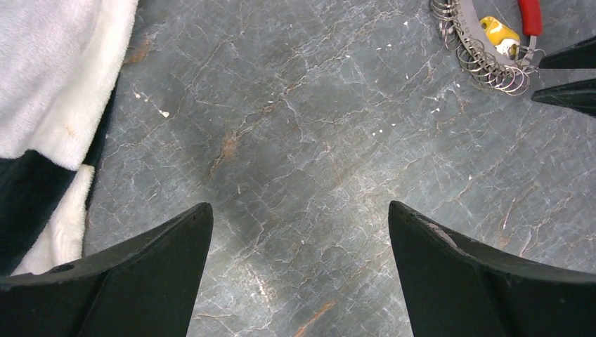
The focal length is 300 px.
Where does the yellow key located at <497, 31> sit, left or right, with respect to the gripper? right
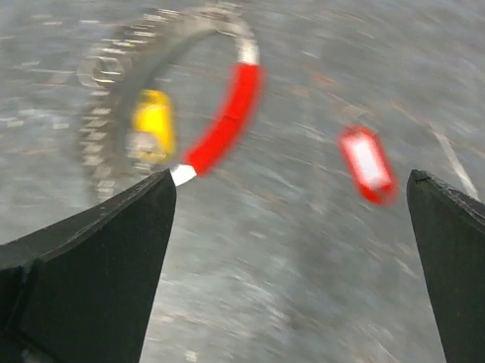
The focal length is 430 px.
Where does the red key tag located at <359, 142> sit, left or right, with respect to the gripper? right
